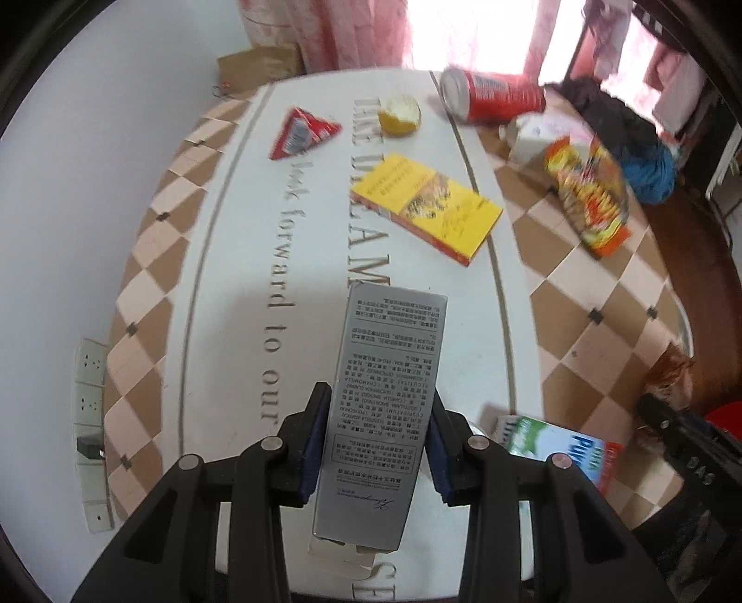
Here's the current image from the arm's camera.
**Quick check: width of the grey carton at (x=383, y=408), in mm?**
34 mm.

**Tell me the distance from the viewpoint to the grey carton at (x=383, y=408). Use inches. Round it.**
4 in.

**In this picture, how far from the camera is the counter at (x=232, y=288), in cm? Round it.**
19 cm.

